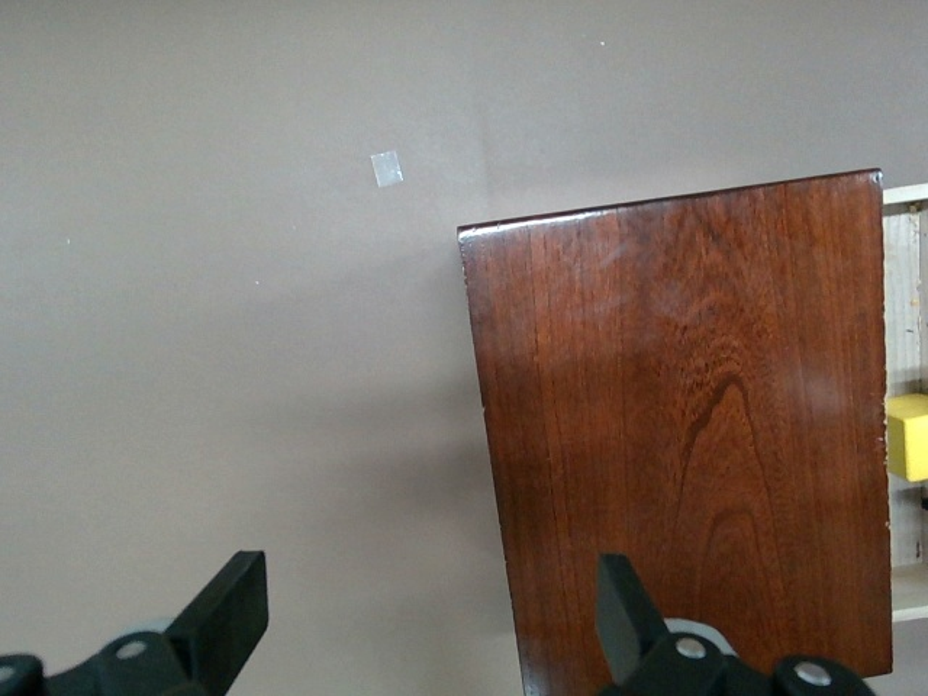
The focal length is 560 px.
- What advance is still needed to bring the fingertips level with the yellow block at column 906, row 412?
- Roughly 248 mm.
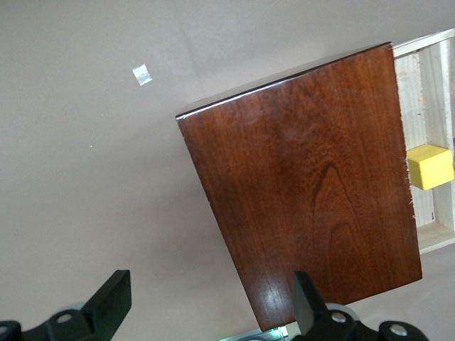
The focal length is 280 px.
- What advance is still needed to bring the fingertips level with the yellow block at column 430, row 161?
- Roughly 235 mm.
